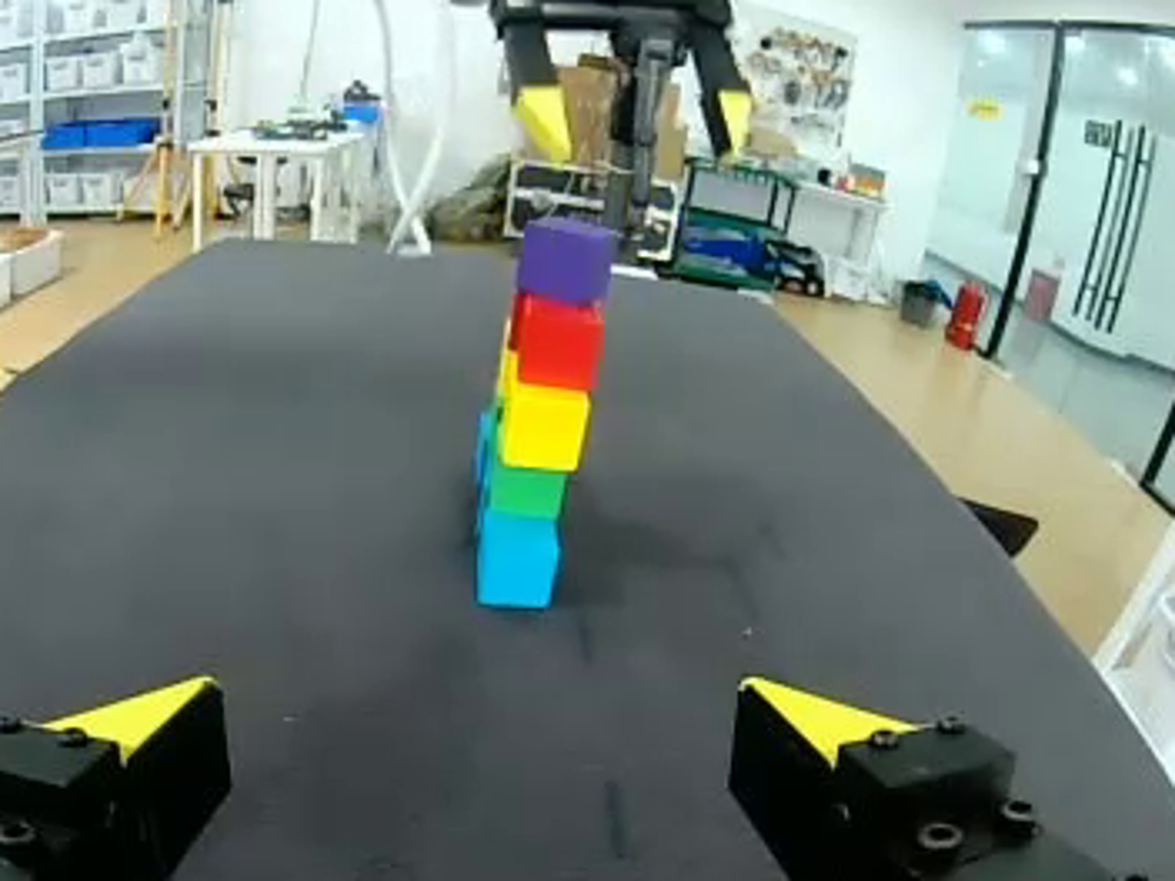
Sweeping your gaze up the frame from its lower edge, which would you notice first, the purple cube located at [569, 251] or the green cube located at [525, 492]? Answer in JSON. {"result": "the green cube"}
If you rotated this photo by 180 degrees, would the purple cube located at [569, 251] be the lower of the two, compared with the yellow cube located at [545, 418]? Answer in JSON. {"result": "yes"}
